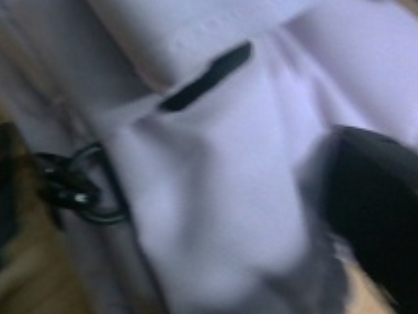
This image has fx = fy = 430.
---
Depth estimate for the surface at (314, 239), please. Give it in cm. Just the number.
9.1
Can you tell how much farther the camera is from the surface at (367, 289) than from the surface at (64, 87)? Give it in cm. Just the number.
7.8
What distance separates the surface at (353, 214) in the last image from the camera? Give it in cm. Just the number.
9.3
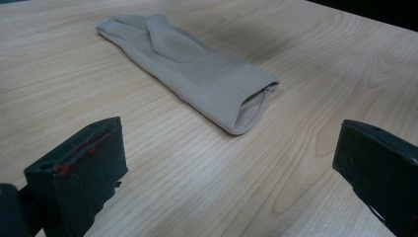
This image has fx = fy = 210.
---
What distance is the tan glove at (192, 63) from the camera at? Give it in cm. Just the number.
23.5
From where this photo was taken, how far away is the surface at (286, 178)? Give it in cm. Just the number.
13.8
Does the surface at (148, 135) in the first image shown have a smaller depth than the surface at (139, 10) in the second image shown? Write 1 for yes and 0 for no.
1
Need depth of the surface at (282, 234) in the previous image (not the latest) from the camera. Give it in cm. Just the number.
8.3
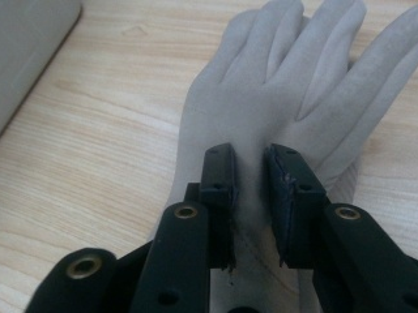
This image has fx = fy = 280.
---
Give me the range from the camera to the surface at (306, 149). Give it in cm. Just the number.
12.4
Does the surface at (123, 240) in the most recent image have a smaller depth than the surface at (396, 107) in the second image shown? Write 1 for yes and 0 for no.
1
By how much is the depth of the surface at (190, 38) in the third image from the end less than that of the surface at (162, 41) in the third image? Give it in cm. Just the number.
14.4
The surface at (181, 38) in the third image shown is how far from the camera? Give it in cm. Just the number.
20.5
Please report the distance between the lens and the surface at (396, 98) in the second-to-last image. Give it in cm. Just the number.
21.1
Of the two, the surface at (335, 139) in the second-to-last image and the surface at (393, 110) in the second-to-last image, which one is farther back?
surface at (393, 110) in the second-to-last image
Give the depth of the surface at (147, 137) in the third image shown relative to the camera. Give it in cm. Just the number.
17.2
